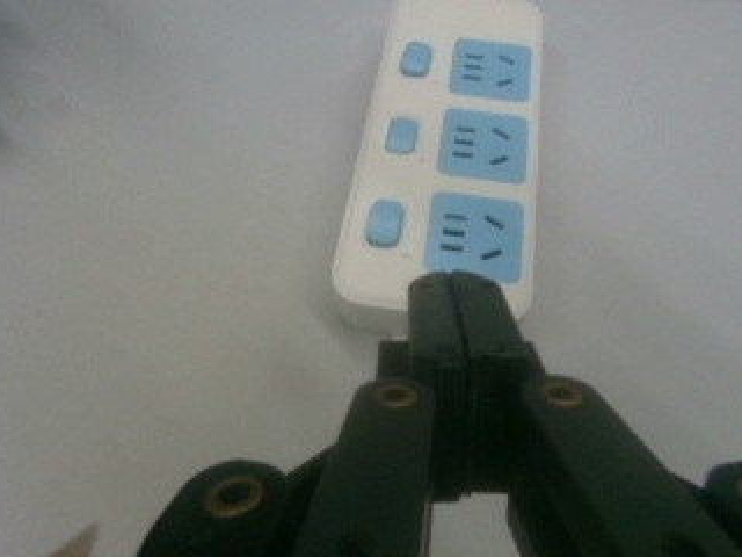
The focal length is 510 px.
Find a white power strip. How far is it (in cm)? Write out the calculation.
Pixel: (441, 203)
Endpoints: (357, 162), (536, 170)
Span in the image = sqrt((536 - 357)^2 + (170 - 162)^2) = 179 px
Real span: about 7.0 cm
Distance from the camera = focal length * real span / span in the image = 510 * 7.0 / 179 = 19.9 cm
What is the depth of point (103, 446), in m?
0.177
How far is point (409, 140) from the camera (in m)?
0.203
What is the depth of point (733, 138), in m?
0.246
